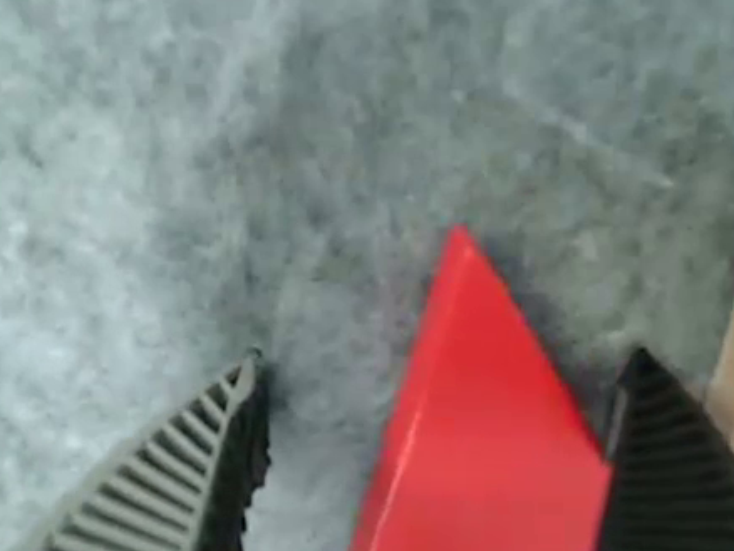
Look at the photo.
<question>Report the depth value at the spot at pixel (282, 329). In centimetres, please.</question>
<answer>Maybe 11.3 centimetres.</answer>
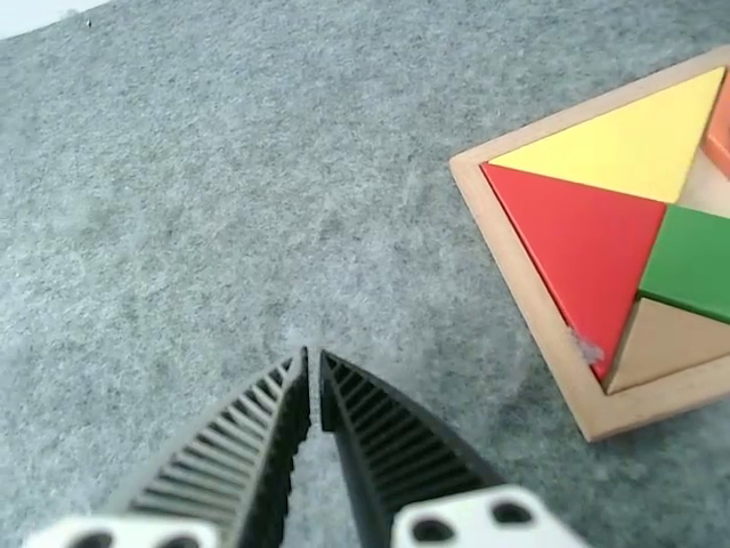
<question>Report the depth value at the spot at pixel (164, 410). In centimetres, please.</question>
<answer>Maybe 21.0 centimetres.</answer>
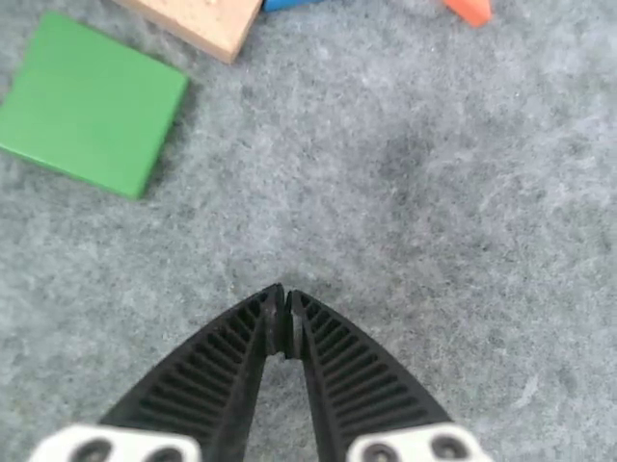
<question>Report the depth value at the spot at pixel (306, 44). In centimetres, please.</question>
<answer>Maybe 13.1 centimetres.</answer>
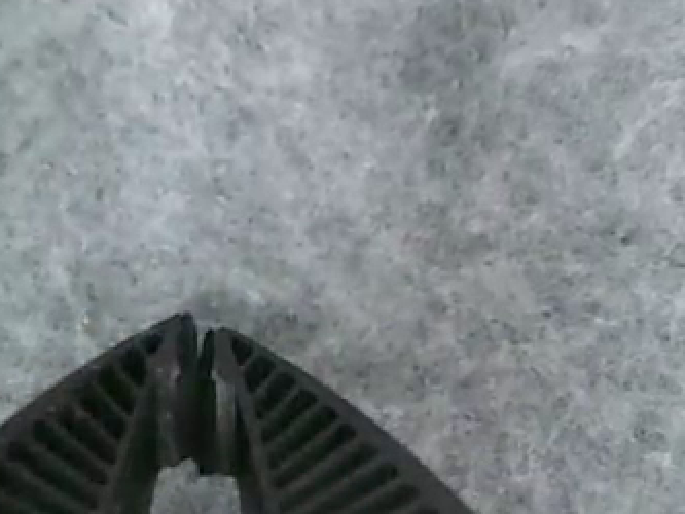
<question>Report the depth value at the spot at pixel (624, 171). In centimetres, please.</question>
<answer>Maybe 15.5 centimetres.</answer>
